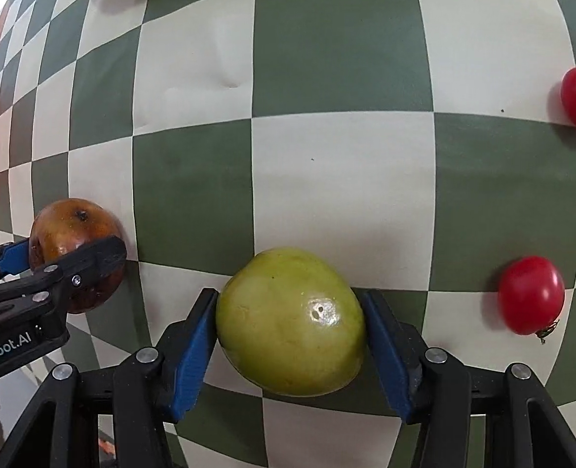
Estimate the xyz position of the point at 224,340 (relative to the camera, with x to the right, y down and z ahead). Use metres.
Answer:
(-0.023, 0.039, 0.105)

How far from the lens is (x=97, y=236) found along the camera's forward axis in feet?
0.508

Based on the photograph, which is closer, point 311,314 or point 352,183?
point 311,314

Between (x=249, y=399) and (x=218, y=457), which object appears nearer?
(x=249, y=399)

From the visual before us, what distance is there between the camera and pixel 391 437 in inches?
5.73

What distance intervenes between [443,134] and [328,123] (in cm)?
5.1

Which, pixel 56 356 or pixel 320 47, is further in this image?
pixel 56 356

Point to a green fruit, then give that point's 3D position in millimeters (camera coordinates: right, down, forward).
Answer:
[289, 321], at (1, 28, 96)

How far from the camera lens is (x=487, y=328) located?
11.9 centimetres

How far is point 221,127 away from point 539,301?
167 millimetres

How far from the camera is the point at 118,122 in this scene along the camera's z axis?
0.166 m

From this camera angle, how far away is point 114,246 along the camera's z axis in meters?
0.156

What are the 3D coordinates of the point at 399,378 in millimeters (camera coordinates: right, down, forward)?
(30, 39, 71)

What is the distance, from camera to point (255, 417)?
0.565 ft

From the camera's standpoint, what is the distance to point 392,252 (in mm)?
129

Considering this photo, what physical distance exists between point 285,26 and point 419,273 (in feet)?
0.437

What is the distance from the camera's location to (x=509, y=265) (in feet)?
0.362

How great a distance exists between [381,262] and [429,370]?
67 millimetres
